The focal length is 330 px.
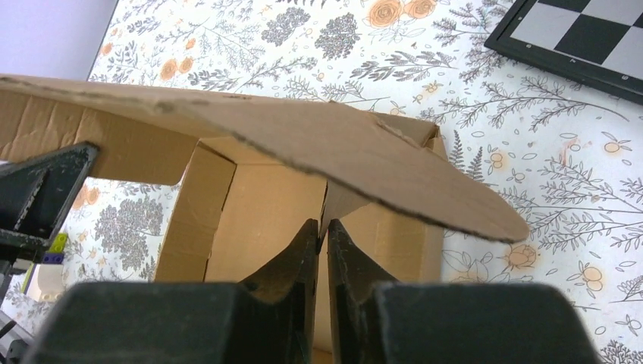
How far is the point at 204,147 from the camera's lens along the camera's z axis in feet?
1.137

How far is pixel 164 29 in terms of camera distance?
56.6cm

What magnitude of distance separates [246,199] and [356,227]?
14.1 centimetres

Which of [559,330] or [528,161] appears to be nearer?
[559,330]

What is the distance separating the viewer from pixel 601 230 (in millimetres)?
237

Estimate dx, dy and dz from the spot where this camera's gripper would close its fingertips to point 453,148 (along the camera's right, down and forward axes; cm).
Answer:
(11.9, -5.3, 15.0)

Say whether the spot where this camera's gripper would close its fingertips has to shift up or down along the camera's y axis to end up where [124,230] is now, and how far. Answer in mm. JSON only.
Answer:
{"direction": "down", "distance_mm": 48}

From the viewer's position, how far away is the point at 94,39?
68.6cm

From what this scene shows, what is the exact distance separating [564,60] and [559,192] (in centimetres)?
10.5

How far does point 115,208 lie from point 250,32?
1.095ft

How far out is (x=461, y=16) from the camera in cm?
32.8

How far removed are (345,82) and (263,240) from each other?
0.650 ft

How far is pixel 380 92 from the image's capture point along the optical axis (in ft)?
1.139

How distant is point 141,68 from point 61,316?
648mm

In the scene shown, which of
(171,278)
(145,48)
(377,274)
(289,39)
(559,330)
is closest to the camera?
(559,330)

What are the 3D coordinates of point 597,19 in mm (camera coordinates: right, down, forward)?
(214, -130, 255)

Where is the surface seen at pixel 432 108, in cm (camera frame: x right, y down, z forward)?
(10.5, -7.5, 31.7)

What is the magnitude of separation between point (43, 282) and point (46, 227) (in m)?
0.344

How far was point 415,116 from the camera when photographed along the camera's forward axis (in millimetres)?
323

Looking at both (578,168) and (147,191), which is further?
(147,191)

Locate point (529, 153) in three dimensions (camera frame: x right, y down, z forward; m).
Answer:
(0.170, -0.027, 0.270)

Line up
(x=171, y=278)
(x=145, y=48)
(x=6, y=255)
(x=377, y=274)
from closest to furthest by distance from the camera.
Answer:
(x=377, y=274)
(x=6, y=255)
(x=171, y=278)
(x=145, y=48)

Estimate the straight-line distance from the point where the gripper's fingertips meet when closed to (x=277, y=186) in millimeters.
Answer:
224

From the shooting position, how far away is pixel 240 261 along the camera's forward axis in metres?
0.362

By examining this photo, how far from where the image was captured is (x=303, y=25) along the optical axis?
1.380 ft

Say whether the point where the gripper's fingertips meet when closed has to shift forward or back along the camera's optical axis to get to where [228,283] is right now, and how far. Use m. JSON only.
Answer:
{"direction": "back", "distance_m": 0.115}

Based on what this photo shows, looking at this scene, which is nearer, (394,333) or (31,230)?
(394,333)
